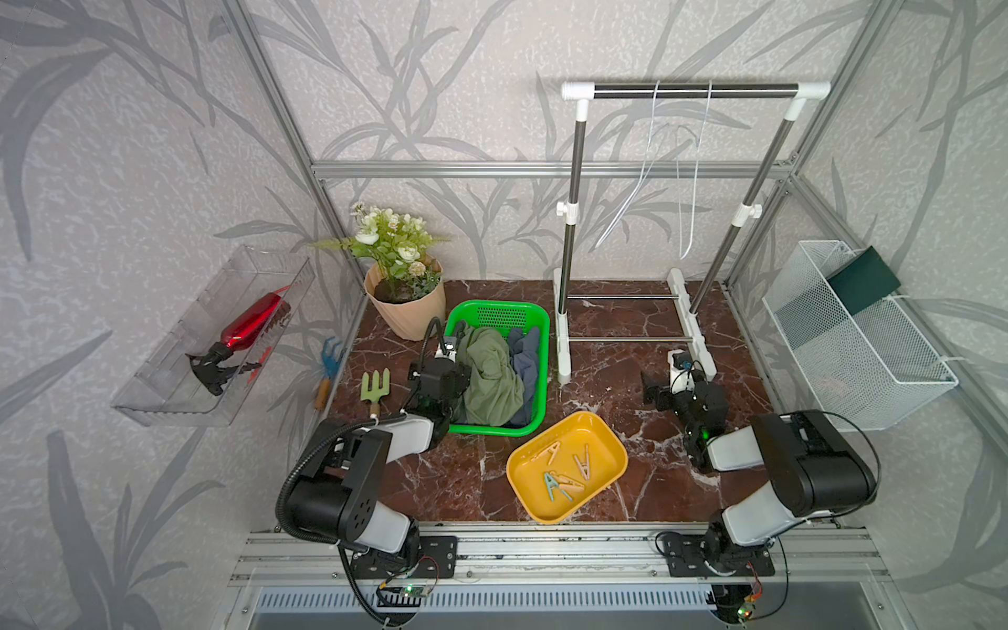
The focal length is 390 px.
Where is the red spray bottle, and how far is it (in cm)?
(256, 321), 67.8 cm
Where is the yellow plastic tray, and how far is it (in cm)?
(568, 461), 86.4 cm
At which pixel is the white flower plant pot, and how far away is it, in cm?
(404, 277), 99.5 cm
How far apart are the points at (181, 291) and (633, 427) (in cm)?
92.4
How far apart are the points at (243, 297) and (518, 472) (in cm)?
66.7
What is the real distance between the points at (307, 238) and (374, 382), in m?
0.41
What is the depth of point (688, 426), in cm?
77.9
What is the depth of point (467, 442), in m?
0.90
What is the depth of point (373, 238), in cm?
90.7
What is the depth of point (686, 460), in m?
0.88
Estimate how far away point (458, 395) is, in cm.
87.8
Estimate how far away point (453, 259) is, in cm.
120.8
